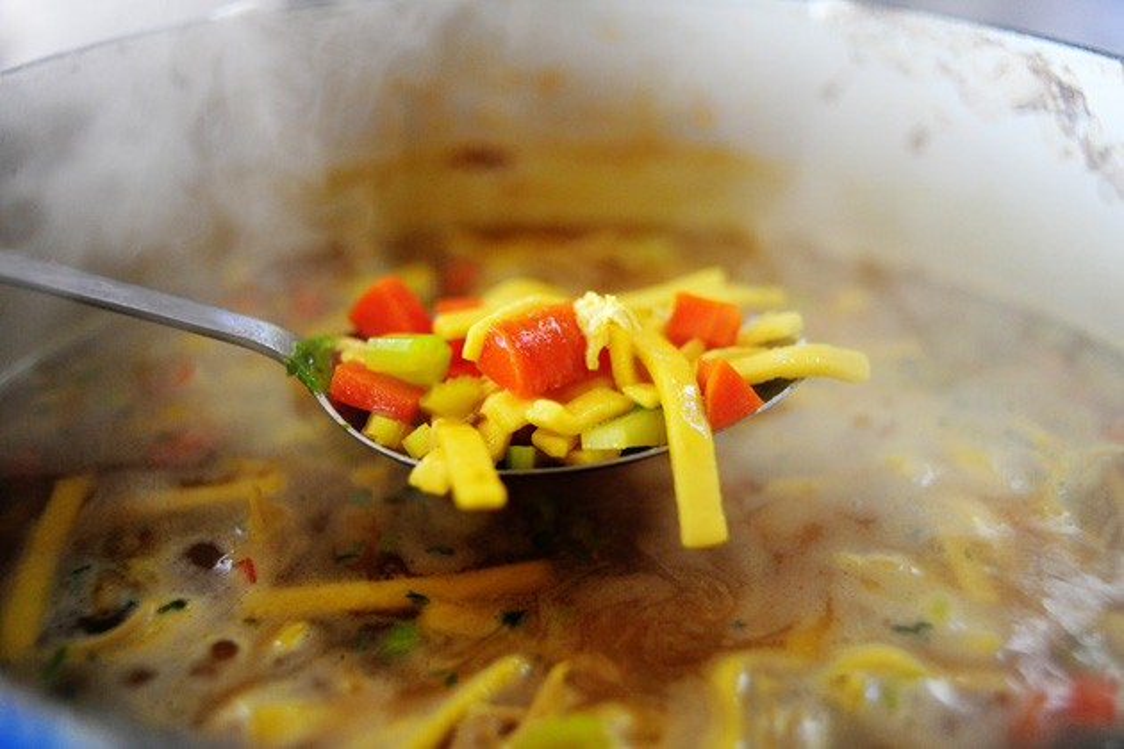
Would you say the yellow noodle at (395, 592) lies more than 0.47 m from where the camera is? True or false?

False.

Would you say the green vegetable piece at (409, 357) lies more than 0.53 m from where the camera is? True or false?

False.

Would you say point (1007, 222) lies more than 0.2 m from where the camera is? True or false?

True.

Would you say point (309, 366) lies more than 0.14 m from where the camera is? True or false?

True.

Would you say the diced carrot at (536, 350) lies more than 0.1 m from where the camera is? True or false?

True.

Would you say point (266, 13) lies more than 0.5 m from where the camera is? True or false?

False.

